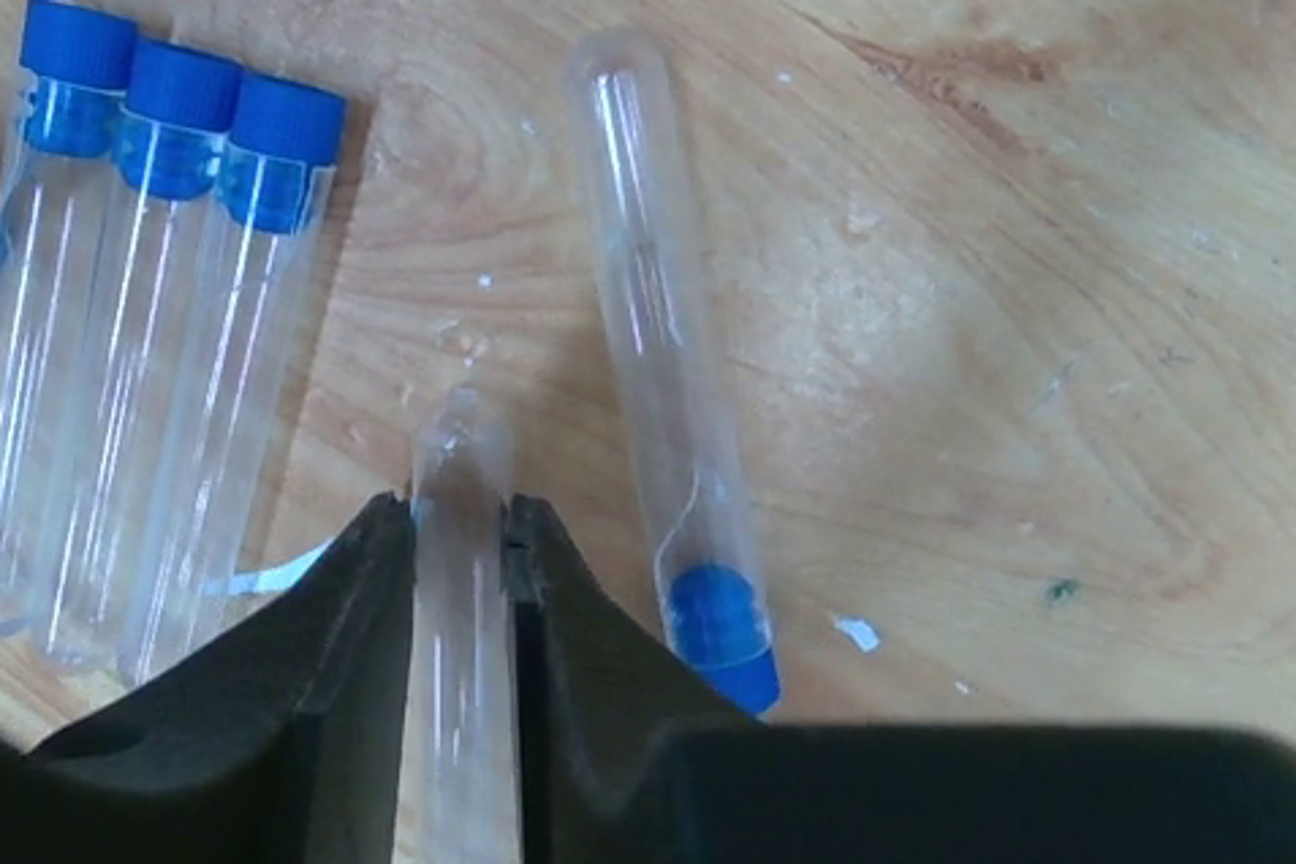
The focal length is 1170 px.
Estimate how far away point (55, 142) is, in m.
0.137
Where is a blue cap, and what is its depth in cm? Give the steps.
Location: (292, 115)
Edges: (238, 109), (341, 132)
Size in pixels = √((341 − 238)² + (132 − 109)²) = 106 px
Real size ≈ 1.2 cm
Depth = focal length × real size / size in pixels = 1170 × 1.2 / 106 = 13.2 cm
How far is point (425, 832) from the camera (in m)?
0.165
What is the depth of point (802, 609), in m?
0.152
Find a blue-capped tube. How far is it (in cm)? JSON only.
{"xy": [58, 183], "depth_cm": 14.2}
